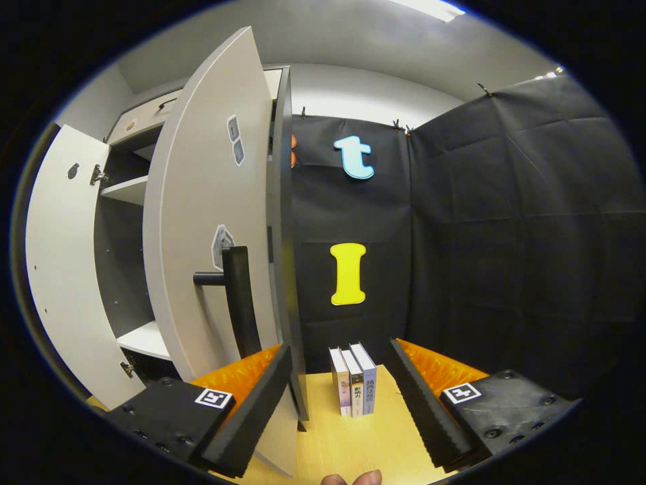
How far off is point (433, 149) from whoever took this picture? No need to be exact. 92 centimetres
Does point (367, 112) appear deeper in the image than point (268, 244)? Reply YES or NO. YES
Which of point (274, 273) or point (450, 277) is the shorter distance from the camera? point (274, 273)
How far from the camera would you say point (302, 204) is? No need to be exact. 98 centimetres
